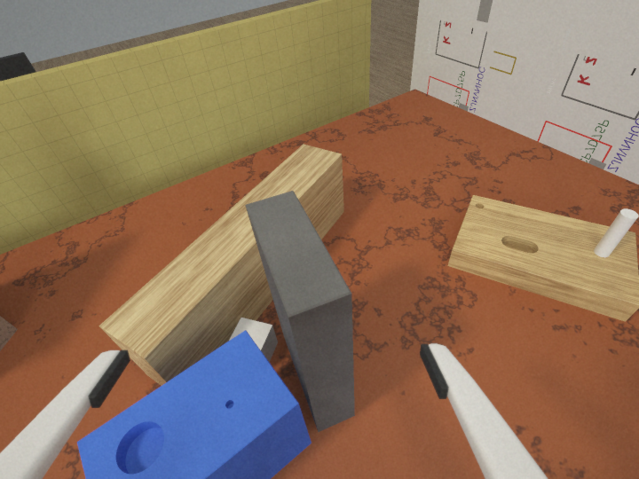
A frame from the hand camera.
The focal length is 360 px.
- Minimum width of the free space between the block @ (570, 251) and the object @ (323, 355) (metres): 0.15
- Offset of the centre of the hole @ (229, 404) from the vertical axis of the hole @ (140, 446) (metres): 0.05
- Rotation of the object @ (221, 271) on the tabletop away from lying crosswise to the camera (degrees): 59
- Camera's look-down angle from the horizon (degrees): 45
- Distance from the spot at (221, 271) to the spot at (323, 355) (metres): 0.12
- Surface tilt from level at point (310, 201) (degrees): 90
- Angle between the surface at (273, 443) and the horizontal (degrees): 90
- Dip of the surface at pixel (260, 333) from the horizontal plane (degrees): 0
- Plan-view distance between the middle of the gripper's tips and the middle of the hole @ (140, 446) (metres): 0.09
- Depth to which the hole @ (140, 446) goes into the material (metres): 0.01
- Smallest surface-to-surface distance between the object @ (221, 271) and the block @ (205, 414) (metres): 0.02
